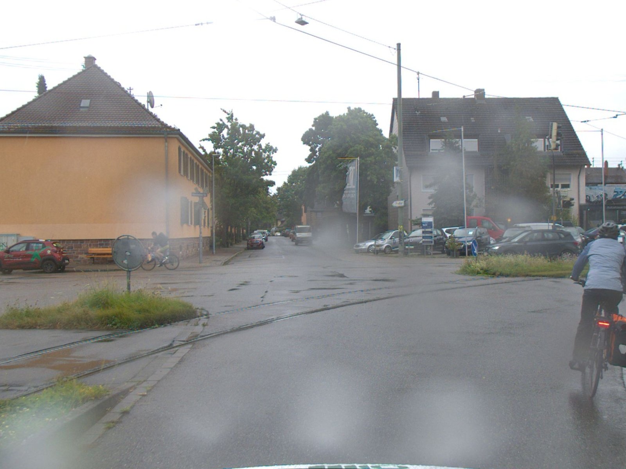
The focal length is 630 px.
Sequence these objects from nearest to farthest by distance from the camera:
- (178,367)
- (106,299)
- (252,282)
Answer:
(178,367) < (106,299) < (252,282)

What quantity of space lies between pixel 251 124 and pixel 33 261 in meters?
31.5

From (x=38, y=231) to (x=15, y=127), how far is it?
5.43 metres

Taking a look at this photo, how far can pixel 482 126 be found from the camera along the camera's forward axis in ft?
191

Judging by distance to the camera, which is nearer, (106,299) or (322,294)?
(106,299)

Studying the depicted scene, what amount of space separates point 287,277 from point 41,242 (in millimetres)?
14843

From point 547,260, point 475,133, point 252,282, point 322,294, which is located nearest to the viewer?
point 322,294

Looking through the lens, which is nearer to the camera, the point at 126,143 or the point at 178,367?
the point at 178,367

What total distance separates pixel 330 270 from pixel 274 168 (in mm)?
37671

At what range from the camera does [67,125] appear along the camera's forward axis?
34.3 m

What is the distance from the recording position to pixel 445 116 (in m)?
59.5

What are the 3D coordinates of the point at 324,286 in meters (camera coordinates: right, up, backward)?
(0.32, -1.38, -17.64)

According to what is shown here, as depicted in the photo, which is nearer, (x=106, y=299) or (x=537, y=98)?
(x=106, y=299)

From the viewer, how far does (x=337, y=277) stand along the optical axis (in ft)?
67.6

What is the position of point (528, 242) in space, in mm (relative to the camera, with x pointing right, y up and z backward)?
(9347, -329, -27203)

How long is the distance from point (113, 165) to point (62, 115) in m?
4.05

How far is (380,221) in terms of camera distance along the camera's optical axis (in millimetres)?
70817

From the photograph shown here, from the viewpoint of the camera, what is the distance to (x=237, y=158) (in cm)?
6217

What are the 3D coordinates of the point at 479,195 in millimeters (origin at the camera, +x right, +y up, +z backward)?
(14653, 3256, -55329)

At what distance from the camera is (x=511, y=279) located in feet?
62.3

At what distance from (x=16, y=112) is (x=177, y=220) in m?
10.4

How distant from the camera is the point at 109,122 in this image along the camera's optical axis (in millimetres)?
34728

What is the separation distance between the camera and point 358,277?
20633 mm
